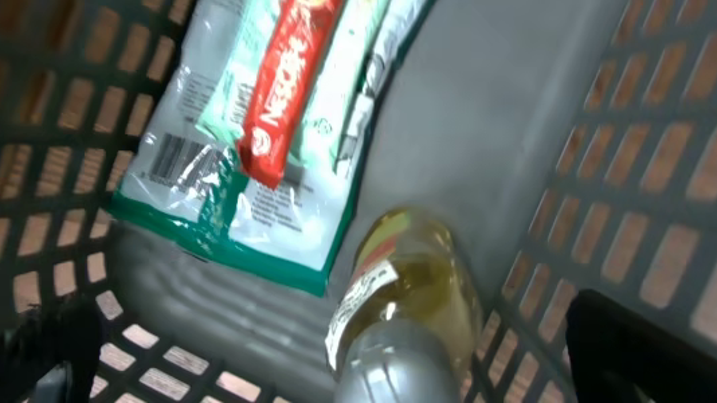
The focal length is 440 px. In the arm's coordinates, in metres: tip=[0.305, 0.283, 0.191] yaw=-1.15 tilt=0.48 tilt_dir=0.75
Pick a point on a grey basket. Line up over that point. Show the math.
Grey basket: pixel (582, 86)
Where the gripper would land: (386, 222)
Offset right in the picture ≈ 0.104 m
Offset up in the picture ≈ 0.075 m
Picture right, in the arm's axes = (cos(yaw), sin(yaw)) = (cos(-1.15), sin(-1.15)) = (0.408, -0.913)
Picture up, in the arm's axes = (-sin(yaw), cos(yaw)) = (0.913, 0.408)
Move = offset right · picture right + offset up · picture up = 0.104 · (0.408, -0.913) + 0.075 · (0.913, 0.408) = (0.111, -0.064) m
New position = tip + move = (0.305, 0.283) + (0.111, -0.064) = (0.416, 0.219) m
Distance to move = √(0.111² + (-0.064)²) = 0.128 m
Lined up before the move (within 0.02 m)? 0.128 ≥ 0.02, so no
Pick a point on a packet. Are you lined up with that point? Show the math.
Packet: pixel (310, 24)
Where the gripper would land: (386, 222)
Offset right in the picture ≈ -0.038 m
Offset up in the picture ≈ 0.104 m
Picture right, in the arm's axes = (cos(yaw), sin(yaw)) = (cos(-1.15), sin(-1.15)) = (0.408, -0.913)
Picture up, in the arm's axes = (-sin(yaw), cos(yaw)) = (0.913, 0.408)
Move = offset right · picture right + offset up · picture up = -0.038 · (0.408, -0.913) + 0.104 · (0.913, 0.408) = (0.079, 0.077) m
New position = tip + move = (0.305, 0.283) + (0.079, 0.077) = (0.384, 0.360) m
Distance to move = √(0.079² + 0.077²) = 0.110 m
Lined up (within 0.02 m)? 0.110 ≥ 0.02, so no
